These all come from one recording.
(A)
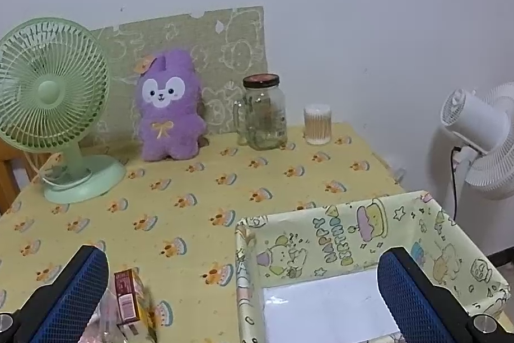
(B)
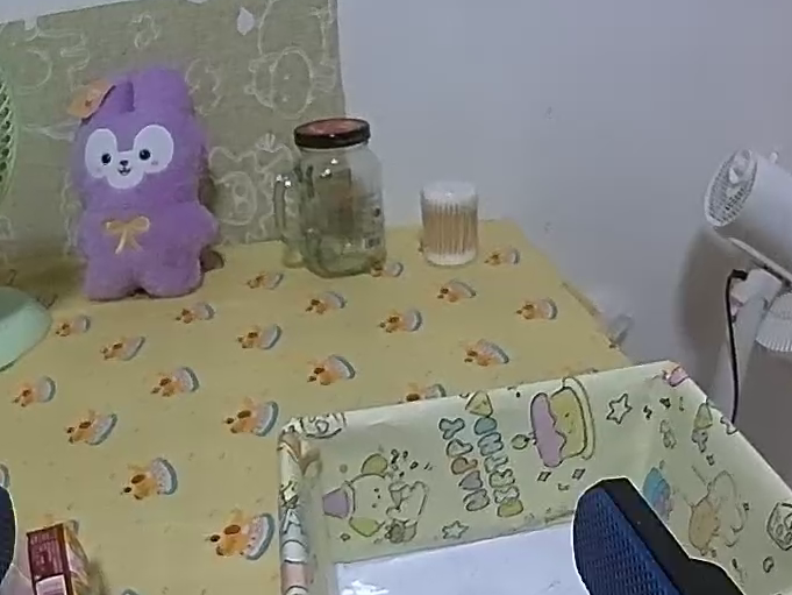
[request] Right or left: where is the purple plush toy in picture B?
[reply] left
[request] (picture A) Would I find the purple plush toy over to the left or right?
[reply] left
